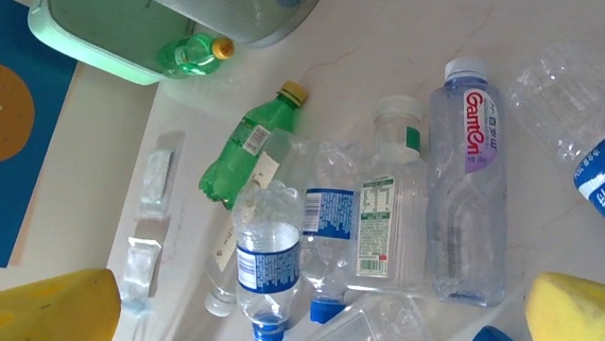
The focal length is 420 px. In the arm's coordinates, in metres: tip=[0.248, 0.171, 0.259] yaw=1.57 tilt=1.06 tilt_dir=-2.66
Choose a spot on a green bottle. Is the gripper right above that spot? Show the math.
Green bottle: pixel (240, 152)
Spot straight below the gripper: (566, 315)
Offset right in the picture ≈ -0.272 m
Offset up in the picture ≈ 0.166 m
Picture right, in the arm's axes = (cos(yaw), sin(yaw)) = (cos(1.57), sin(1.57)) = (0.001, 1.000)
Picture up, in the arm's axes = (-sin(yaw), cos(yaw)) = (-1.000, 0.001)
Move = offset right × picture right + offset up × picture up = -0.272 × (0.001, 1.000) + 0.166 × (-1.000, 0.001) = (-0.166, -0.272) m
Goal = tip + move = (0.248, 0.171) + (-0.166, -0.272) = (0.082, -0.101) m
Distance to move = √((-0.166)² + (-0.272)²) = 0.319 m
Lined up (within 0.02 m)? 0.319 ≥ 0.02, so no
